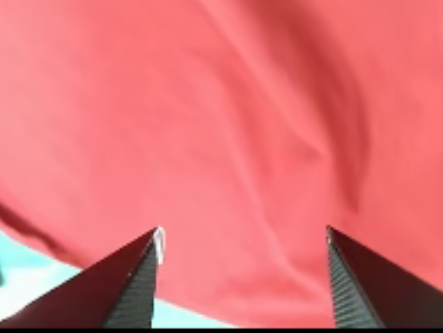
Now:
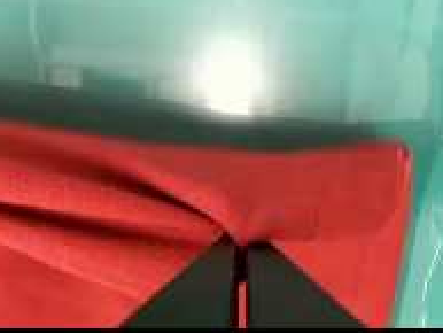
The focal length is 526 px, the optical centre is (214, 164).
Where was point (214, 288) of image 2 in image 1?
on the gripper
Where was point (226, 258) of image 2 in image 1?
on the gripper
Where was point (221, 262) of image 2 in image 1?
on the gripper
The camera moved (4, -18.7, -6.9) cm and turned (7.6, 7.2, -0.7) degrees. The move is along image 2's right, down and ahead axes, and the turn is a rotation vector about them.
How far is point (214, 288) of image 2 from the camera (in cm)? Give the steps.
In image 1: it moves with the camera, so can't triangulate
Depth ≈ 12.2 cm
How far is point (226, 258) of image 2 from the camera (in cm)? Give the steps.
In image 1: it moves with the camera, so can't triangulate
Depth ≈ 14.0 cm
